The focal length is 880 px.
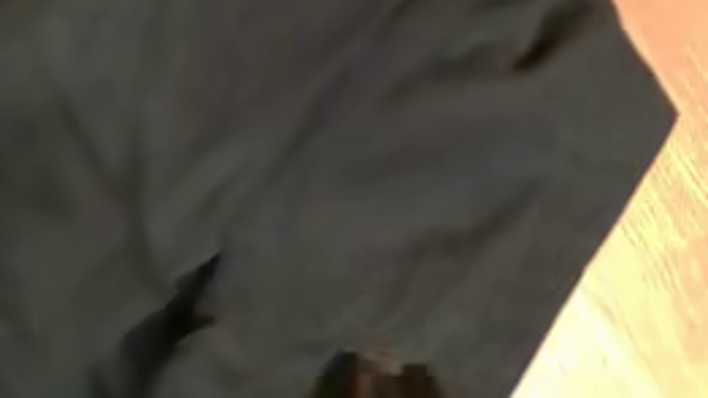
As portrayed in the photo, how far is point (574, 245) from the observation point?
0.333 meters

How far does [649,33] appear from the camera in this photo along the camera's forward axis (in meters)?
0.461

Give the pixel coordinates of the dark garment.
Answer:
(195, 112)

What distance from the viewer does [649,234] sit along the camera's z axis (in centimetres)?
46.1

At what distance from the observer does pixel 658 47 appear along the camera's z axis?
46.4 cm

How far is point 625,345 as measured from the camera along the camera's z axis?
1.495 ft
